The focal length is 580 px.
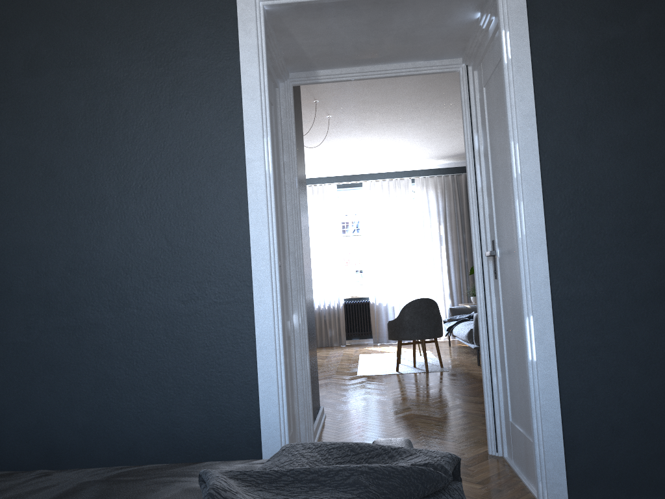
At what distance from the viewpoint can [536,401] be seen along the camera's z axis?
7.38 feet

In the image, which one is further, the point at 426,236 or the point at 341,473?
the point at 426,236

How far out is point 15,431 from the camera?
2.39 metres

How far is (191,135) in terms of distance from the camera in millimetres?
2403

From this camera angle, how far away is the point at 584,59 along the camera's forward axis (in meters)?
2.32

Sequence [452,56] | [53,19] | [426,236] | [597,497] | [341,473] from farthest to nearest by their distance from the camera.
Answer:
[426,236] > [452,56] > [53,19] > [597,497] > [341,473]

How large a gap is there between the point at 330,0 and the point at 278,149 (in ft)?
3.20

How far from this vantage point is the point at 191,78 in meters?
2.42

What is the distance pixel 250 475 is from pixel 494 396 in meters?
2.51

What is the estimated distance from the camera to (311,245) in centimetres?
985

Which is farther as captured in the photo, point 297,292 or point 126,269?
point 297,292

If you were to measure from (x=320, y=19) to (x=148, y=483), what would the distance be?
2.23 meters

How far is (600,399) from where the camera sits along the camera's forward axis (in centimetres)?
225

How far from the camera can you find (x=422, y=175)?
1001 centimetres

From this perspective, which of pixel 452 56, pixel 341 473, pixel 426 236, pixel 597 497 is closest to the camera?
pixel 341 473

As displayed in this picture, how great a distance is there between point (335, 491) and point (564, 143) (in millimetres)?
1886

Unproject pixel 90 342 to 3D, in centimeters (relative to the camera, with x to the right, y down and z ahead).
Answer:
(-100, 35, 239)

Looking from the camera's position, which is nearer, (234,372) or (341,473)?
(341,473)

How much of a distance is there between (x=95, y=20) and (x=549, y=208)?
6.73ft

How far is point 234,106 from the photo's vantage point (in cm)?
240

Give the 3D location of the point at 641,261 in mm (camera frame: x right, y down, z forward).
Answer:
(1217, 11, 2266)

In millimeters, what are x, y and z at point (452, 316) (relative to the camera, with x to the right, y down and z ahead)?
(1782, 848, 8516)

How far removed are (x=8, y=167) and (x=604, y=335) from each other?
8.35 ft
